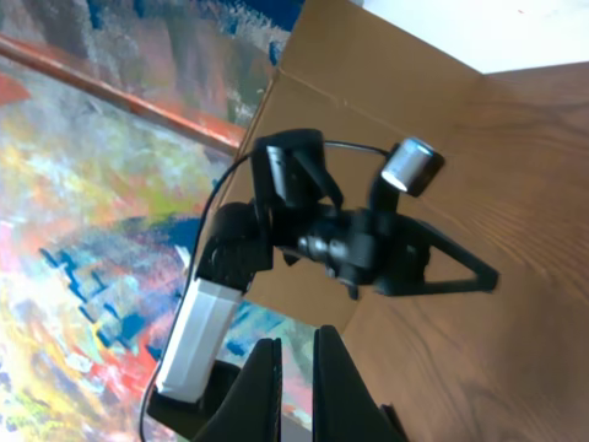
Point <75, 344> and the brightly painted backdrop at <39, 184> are 485 millimeters apart.
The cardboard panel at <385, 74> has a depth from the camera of 988 millimeters.
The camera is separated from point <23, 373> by 1171 millimeters.
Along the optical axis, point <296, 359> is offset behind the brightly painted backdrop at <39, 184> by 226 millimeters.
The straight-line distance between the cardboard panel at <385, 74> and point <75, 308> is 1065 millimeters.
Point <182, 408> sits 463 millimeters from the camera.
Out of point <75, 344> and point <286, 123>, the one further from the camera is point <75, 344>.
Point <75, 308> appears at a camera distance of 1125 millimeters.
